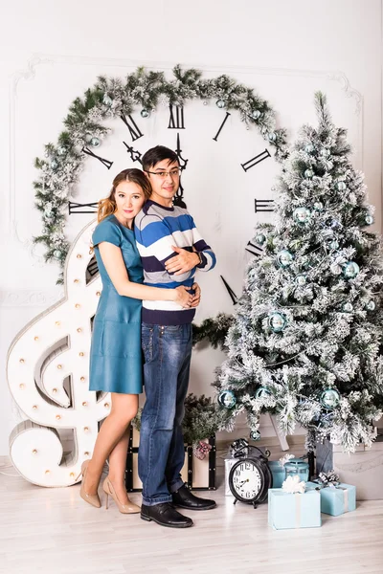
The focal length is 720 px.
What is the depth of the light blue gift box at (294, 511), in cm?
268.6
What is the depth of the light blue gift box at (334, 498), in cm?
285.0
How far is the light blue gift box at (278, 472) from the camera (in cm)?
309.2
